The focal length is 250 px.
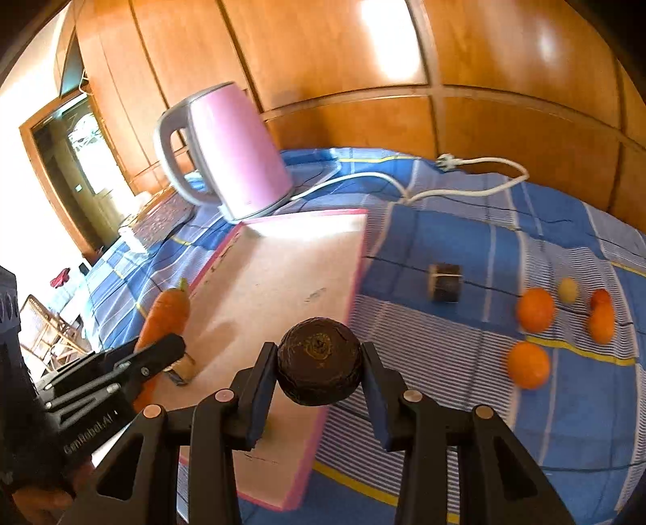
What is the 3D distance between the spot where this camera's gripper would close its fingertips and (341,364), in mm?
30

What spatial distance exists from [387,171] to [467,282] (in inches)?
11.03

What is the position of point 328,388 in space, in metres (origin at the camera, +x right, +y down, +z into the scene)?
(0.005, 0.044, 0.097)

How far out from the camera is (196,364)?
21.7 centimetres

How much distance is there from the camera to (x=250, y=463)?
14.1 centimetres

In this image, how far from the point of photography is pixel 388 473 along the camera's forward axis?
12.0cm

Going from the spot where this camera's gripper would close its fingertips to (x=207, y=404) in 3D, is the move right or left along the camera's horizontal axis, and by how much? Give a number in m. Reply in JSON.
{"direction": "left", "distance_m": 0.038}

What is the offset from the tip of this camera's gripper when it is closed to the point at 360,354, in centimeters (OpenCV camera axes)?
(1.8, -0.4, -2.3)

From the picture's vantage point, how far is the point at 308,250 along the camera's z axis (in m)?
0.297

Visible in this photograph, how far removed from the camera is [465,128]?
306mm

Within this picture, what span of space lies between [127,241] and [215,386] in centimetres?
50.4

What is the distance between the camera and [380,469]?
0.405 feet

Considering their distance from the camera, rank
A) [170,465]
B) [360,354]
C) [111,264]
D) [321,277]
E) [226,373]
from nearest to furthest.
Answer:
1. [170,465]
2. [360,354]
3. [226,373]
4. [321,277]
5. [111,264]

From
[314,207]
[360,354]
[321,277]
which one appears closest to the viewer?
[360,354]

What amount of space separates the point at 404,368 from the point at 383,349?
0.93 inches

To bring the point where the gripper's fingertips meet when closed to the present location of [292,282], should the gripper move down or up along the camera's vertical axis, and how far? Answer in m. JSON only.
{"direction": "up", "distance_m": 0.036}

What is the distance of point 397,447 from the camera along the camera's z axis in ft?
0.204

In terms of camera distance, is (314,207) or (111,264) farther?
(111,264)

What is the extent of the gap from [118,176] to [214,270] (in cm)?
358.0

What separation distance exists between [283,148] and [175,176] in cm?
30.7

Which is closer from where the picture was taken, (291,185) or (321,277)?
(321,277)

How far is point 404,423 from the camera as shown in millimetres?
67

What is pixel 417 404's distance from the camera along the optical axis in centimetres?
7.0

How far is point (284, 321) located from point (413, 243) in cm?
16.5

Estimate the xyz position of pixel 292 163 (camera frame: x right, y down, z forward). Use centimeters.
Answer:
(-5.5, -26.7, 51.5)

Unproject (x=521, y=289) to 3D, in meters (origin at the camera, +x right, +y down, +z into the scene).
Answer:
(0.203, 0.007, 0.184)

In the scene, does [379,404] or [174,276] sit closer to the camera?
[379,404]
